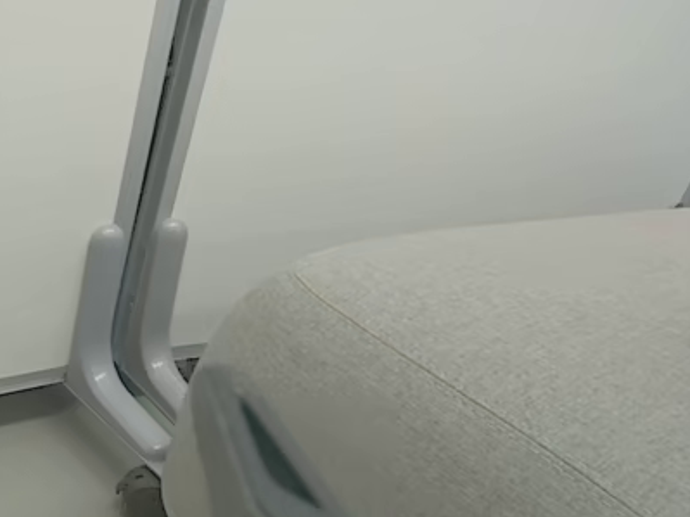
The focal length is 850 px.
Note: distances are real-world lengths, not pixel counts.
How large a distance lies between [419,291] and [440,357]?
0.212 feet

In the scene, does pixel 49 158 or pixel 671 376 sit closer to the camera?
pixel 671 376

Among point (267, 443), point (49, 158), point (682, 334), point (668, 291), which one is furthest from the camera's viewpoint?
point (49, 158)

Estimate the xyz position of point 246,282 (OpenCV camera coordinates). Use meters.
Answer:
(-0.111, 0.028, 1.001)

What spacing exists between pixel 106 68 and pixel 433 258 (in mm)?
329

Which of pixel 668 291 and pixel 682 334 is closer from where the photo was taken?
pixel 682 334

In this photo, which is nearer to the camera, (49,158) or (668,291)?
(668,291)

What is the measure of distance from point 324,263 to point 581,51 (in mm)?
740

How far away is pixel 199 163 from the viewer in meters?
0.866

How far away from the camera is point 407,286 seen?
582mm

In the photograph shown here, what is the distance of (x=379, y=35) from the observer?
0.963m

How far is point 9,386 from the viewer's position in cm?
81.2

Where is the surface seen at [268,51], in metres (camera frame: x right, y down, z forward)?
(-0.074, -0.203, 0.862)

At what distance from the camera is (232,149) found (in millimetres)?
890

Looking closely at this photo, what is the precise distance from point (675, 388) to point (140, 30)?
1.629 feet

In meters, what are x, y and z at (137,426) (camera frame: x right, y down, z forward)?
(-0.199, 0.168, 0.824)

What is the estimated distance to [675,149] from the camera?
5.134ft

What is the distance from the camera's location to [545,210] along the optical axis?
54.76 inches

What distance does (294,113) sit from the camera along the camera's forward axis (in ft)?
3.047

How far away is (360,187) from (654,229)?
342 mm

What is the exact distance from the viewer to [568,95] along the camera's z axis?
4.184 ft

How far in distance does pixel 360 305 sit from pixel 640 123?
100.4 centimetres

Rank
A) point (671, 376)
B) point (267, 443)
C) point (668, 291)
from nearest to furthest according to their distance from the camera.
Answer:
point (267, 443) < point (671, 376) < point (668, 291)
